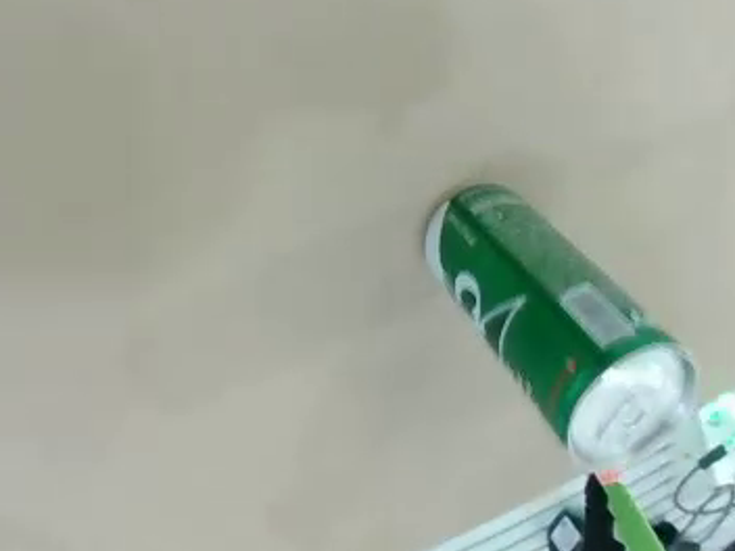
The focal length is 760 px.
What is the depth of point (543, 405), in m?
0.244
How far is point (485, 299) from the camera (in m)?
0.275
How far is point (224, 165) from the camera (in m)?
0.286
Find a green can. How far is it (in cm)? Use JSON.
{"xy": [610, 380], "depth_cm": 22.3}
